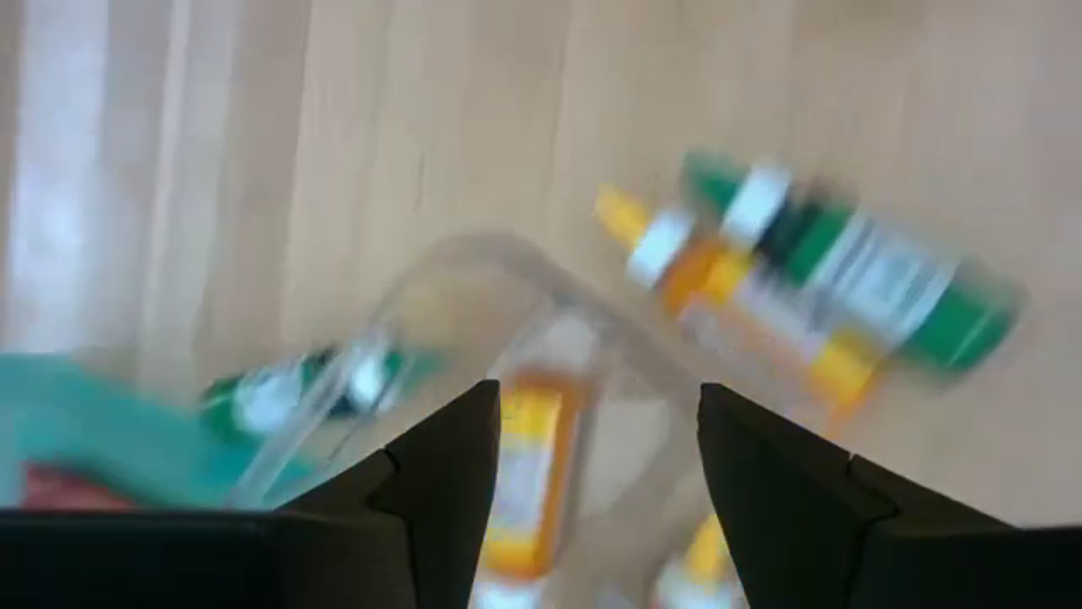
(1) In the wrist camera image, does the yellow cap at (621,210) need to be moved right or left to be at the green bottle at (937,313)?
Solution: Right
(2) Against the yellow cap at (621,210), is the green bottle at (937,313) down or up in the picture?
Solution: Down
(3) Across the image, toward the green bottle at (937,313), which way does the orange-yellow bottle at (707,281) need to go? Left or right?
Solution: Right
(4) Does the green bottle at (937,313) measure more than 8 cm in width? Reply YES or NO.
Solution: NO
